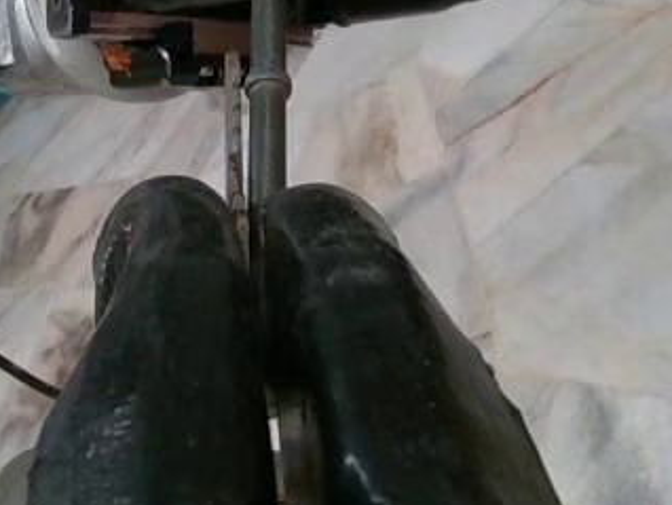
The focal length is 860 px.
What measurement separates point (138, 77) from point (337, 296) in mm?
124

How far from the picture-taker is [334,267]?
0.073 meters

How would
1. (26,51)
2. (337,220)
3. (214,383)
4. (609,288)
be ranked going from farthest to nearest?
(609,288), (26,51), (337,220), (214,383)

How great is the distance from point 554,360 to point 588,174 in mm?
224

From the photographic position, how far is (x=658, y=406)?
90.4 centimetres

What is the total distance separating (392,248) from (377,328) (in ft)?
0.056

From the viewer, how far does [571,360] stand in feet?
3.085

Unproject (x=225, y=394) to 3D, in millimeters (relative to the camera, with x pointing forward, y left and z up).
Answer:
(61, 8, -10)

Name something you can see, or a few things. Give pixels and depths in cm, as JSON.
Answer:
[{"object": "thin metal key shaft", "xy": [267, 98], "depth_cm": 11.9}]

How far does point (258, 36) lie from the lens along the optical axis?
119 mm

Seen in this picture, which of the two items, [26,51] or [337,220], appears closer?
[337,220]

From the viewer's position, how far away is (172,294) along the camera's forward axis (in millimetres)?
66

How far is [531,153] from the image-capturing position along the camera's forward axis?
41.82 inches

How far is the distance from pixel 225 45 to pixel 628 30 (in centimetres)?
101.9

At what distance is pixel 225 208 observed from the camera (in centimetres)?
8.9

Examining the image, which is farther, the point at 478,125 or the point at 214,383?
the point at 478,125

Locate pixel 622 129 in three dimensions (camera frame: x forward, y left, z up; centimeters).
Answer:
(102.3, -32.8, 14.3)

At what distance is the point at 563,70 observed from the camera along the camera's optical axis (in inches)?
43.53
